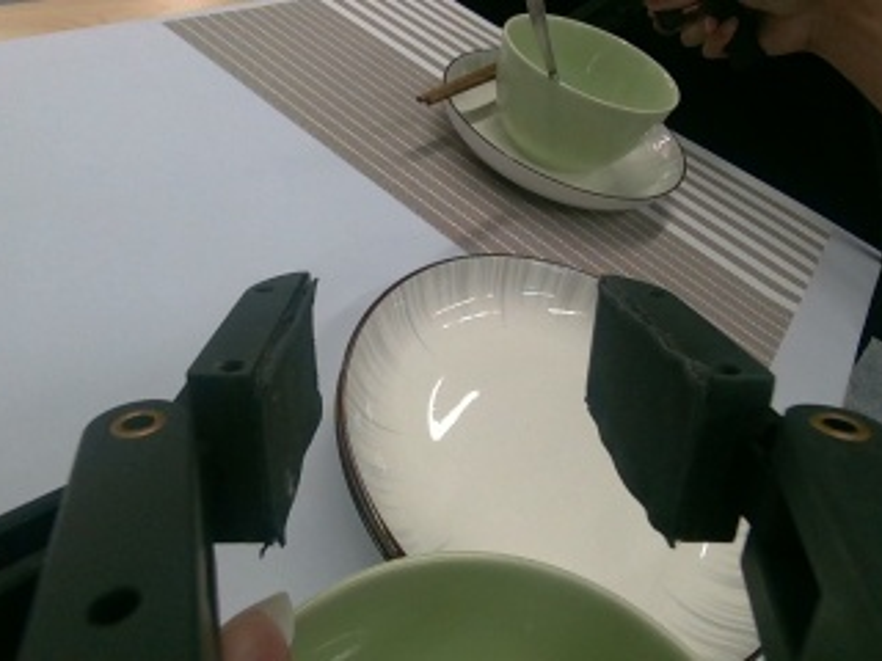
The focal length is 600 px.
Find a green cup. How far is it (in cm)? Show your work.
Location: (577, 117)
Endpoints: (496, 72), (655, 125)
Size in pixels = sqrt((655 - 496)^2 + (125 - 72)^2) = 168 px
Actual size: about 10.4 cm
Depth = focal length * actual size / size in pixels = 600 * 10.4 / 168 = 37.1 cm
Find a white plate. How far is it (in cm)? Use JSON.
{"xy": [640, 177], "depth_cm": 41.1}
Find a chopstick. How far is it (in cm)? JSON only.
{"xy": [478, 75], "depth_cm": 41.4}
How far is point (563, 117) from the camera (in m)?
0.363
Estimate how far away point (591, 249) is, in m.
0.372
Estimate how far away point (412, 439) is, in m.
0.231
